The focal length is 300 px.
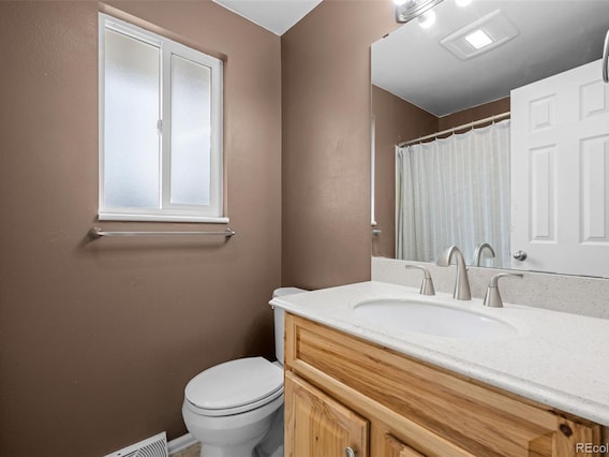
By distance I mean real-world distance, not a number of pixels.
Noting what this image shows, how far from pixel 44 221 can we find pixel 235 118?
3.42ft

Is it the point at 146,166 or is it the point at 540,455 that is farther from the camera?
the point at 146,166

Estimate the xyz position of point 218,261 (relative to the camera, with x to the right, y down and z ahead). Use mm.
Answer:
(-480, 182, 1673)

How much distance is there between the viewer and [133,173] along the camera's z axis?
5.03ft

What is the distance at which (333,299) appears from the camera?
1037 millimetres

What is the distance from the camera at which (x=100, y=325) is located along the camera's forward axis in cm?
134

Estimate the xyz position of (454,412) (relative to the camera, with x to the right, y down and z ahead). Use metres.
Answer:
(0.29, 0.35, 0.58)

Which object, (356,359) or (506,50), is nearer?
(356,359)

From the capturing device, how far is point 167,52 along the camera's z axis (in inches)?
64.0

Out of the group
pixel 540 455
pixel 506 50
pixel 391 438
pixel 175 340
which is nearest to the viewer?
pixel 540 455

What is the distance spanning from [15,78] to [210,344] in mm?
1439

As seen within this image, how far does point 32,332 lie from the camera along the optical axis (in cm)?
118

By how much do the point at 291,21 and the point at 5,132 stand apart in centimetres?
154

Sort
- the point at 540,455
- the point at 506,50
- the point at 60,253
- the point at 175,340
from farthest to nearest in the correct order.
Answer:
the point at 175,340 > the point at 60,253 > the point at 506,50 > the point at 540,455

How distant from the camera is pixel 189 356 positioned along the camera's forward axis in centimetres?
158

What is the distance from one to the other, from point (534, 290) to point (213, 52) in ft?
6.13

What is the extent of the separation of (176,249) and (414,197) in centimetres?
118

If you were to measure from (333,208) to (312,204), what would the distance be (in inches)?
6.6

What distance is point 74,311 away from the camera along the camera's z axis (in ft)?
4.18

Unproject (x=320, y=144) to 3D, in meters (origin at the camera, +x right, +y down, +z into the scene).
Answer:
(0.09, -0.47, 1.68)

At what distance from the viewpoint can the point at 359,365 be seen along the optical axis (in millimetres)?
757

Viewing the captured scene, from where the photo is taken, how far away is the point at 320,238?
1690mm

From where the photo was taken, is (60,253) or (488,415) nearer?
(488,415)
